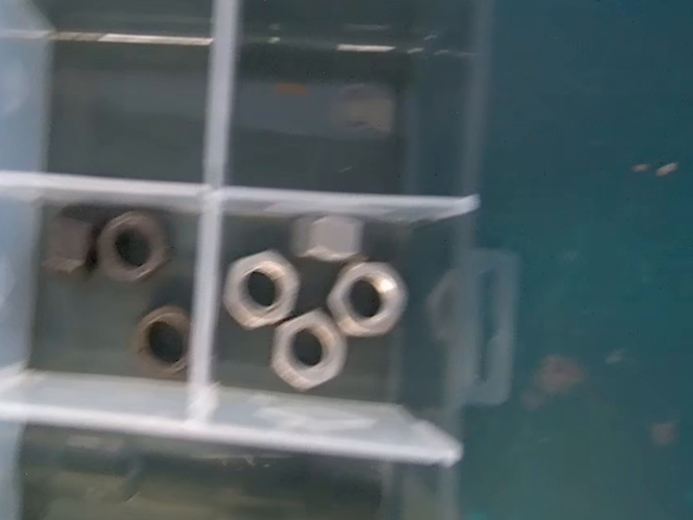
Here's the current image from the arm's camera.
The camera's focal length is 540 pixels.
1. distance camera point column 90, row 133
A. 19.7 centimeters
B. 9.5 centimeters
A. 19.7 centimeters
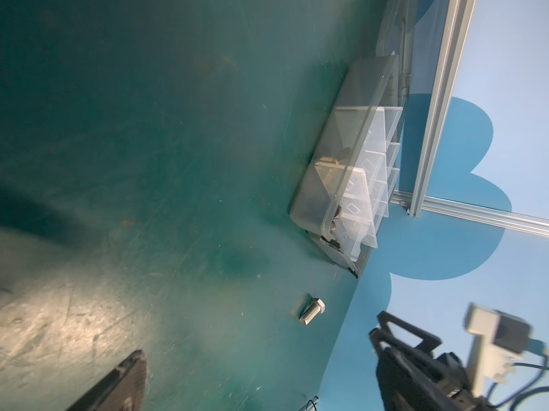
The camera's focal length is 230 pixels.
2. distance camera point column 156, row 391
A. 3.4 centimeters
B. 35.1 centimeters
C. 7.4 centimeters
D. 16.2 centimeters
D. 16.2 centimeters
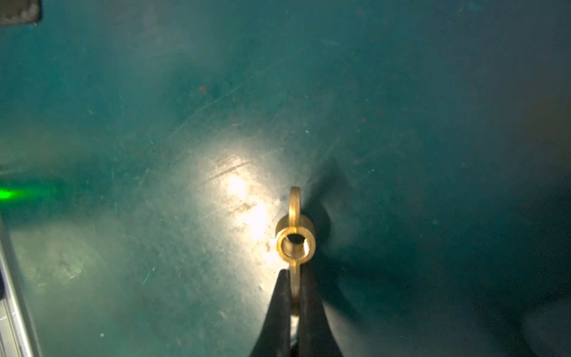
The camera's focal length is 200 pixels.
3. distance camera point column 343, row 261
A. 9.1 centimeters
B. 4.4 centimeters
A. 9.1 centimeters
